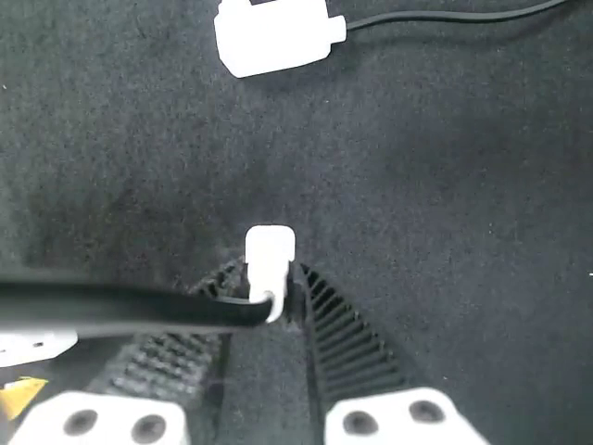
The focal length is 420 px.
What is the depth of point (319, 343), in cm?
9.5
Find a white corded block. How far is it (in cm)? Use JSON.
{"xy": [273, 42], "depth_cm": 18.4}
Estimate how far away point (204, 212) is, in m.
0.219
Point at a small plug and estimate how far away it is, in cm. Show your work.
Pixel: (270, 251)
Endpoints: (247, 273), (287, 273)
Size in the image = 287 - 247 = 40 px
Physical size: about 1.2 cm
Distance from the camera = focal length * physical size / size in the image = 420 * 1.2 / 40 = 12.6 cm
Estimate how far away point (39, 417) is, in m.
0.073
